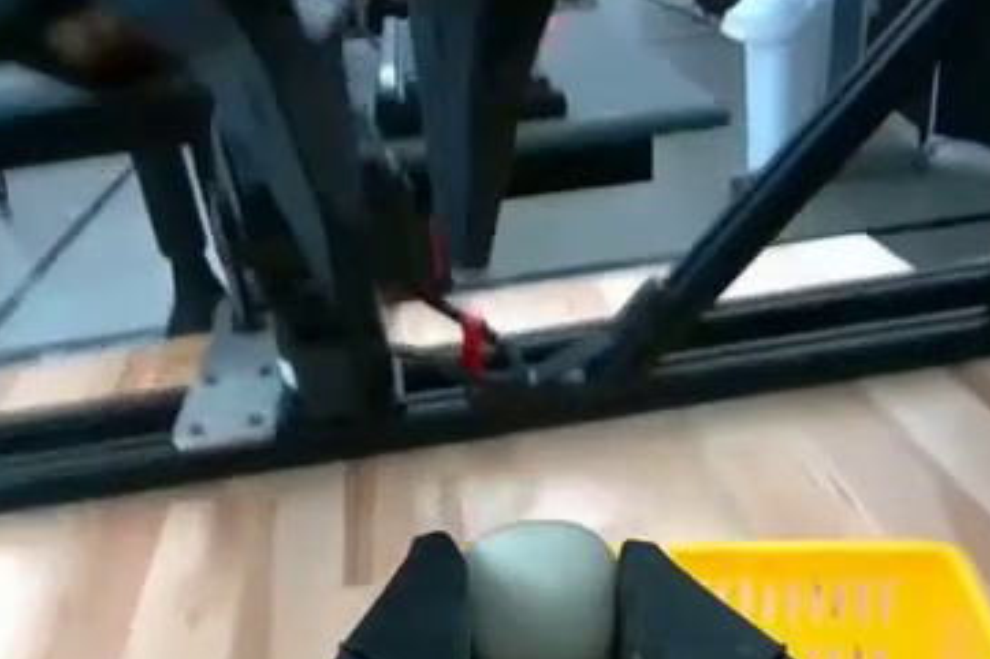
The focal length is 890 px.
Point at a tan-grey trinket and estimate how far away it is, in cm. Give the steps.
Position in the image: (540, 602)
Edges: (471, 642), (613, 642)
Apparent size = 613 − 471 = 142 px
Actual size ≈ 1.3 cm
Distance = focal length × actual size / apparent size = 890 × 1.3 / 142 = 8.1 cm
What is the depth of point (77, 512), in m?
0.435
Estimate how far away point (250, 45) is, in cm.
17.7
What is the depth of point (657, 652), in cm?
7.6
